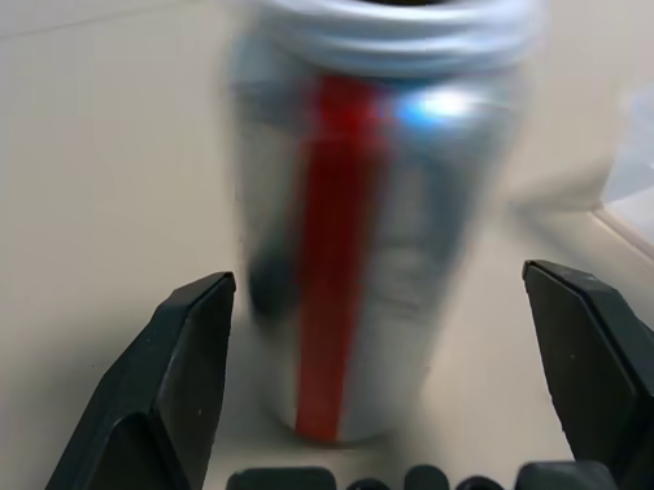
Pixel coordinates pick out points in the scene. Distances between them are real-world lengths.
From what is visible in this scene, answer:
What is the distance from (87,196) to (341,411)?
15.9 cm

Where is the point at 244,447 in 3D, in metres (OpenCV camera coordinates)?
(-0.024, 0.059, 0.147)

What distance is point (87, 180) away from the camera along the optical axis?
238 mm

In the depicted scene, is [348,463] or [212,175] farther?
[212,175]

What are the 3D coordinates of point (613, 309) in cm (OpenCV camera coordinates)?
(5.3, 1.2, 9.2)

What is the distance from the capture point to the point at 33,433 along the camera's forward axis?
14.9 centimetres

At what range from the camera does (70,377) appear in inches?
6.39

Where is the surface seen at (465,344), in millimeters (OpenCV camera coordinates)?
(47, 34, 171)

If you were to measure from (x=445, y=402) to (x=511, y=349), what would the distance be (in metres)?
0.032

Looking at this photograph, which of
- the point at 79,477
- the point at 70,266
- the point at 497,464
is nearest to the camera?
the point at 79,477

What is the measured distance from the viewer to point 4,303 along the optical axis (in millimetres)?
184

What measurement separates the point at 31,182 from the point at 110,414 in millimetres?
198

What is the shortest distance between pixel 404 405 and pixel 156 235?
0.123 meters

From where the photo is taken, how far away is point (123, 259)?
200mm

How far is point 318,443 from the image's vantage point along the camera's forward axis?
14.8 cm

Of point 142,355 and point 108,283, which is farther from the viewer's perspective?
point 108,283

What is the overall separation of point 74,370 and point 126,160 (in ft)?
0.389

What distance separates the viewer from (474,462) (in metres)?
0.142

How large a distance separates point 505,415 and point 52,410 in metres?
0.137

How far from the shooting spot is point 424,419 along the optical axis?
0.499 feet

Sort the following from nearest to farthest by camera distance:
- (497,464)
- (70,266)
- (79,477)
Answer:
(79,477) < (497,464) < (70,266)

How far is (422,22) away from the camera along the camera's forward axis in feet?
0.250

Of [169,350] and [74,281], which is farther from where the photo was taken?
[74,281]
